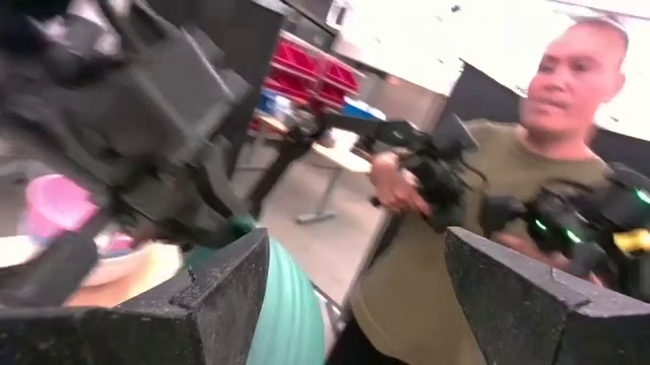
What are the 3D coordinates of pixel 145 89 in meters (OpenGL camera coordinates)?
(-0.085, 0.045, -0.151)

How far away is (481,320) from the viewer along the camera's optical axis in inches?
3.35

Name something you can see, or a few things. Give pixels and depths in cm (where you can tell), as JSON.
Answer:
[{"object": "olive shirt", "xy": [437, 264], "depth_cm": 72.1}, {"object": "teal bowl", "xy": [287, 316]}]

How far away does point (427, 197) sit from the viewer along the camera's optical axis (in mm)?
674

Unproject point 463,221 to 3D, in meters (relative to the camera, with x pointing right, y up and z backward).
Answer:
(0.280, -0.074, -0.678)

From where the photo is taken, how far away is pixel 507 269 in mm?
75

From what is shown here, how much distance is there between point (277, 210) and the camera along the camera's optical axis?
11.893 ft

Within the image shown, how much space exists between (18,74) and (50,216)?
0.29 meters

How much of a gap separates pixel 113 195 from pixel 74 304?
0.34m

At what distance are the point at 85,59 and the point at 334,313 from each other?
7.707ft

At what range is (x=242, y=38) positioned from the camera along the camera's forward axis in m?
2.29

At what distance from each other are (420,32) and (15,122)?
5.37m

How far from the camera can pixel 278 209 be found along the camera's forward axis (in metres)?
3.66

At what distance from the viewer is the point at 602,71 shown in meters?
0.59

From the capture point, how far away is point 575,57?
1.971 feet

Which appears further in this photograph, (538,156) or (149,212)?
(538,156)

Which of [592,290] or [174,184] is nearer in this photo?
[592,290]

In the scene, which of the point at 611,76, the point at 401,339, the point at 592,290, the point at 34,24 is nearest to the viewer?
the point at 592,290
